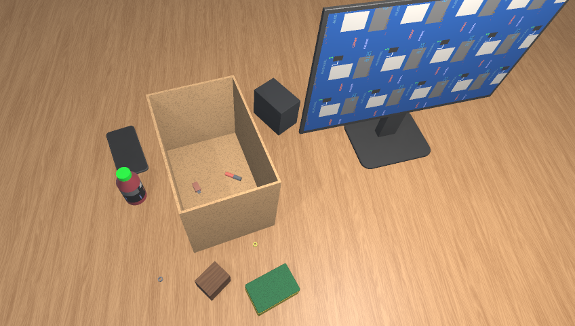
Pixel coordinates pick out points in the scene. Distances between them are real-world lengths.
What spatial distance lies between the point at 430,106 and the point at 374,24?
396mm

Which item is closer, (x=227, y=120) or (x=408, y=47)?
(x=408, y=47)

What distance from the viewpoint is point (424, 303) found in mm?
846

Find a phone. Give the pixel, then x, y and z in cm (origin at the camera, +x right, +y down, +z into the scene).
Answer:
(127,149), at (-42.2, -3.5, 97.7)

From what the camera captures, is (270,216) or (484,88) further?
(484,88)

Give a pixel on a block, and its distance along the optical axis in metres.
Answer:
(213,280), 0.787 metres

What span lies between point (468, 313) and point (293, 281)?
40.8cm

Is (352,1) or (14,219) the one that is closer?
(14,219)

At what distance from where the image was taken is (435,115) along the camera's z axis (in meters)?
1.15

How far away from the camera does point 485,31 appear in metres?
0.79

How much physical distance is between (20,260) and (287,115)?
2.309 ft

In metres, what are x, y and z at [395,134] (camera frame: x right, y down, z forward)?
(0.316, -0.082, 1.083)

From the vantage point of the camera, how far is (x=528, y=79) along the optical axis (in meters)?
1.28

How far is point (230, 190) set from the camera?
947 mm

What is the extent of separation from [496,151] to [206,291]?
90.0cm

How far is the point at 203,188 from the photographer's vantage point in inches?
37.14

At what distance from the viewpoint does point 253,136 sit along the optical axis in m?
0.82

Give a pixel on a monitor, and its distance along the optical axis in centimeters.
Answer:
(411,66), 81.9 centimeters

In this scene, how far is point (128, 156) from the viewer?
0.97 metres

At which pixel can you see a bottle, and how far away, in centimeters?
(130, 186), 83.8 centimeters

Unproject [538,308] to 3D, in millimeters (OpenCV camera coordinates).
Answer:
(583, 338, 863)
